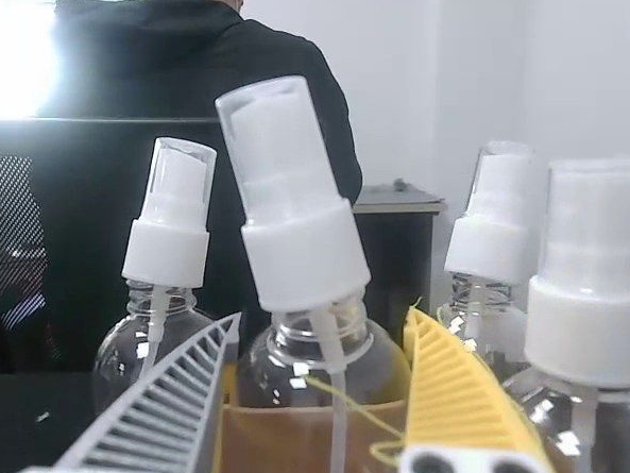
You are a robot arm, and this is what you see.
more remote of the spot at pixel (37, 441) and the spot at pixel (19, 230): spot at pixel (19, 230)
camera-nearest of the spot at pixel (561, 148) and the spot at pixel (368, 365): spot at pixel (368, 365)
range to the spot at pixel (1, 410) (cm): 29.5
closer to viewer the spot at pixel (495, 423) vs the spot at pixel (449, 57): spot at pixel (495, 423)
